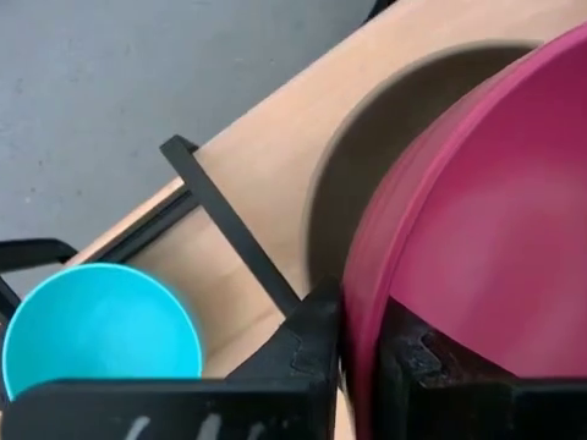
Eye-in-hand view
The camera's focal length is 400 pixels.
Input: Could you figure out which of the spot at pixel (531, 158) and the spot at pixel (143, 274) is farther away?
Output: the spot at pixel (143, 274)
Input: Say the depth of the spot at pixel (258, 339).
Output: 36.5 centimeters
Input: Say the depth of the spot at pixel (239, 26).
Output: 119.6 centimeters
